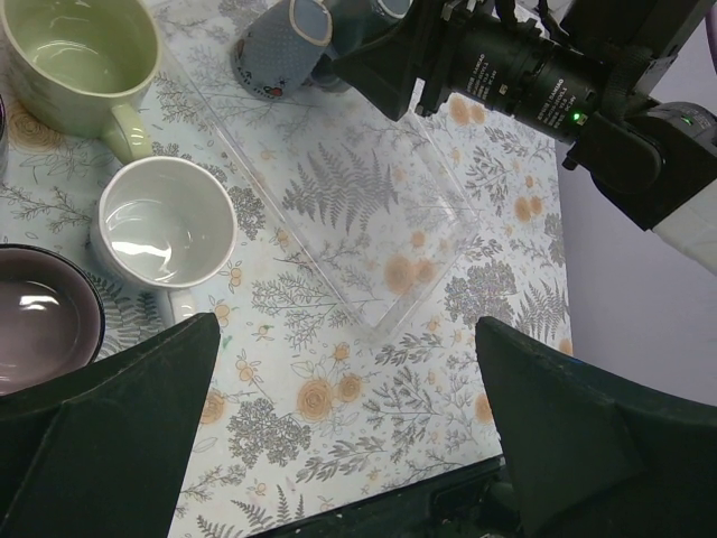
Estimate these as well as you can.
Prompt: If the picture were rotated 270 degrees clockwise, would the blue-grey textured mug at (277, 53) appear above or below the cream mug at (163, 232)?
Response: above

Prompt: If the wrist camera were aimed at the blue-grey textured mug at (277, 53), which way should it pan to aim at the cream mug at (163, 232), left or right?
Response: left

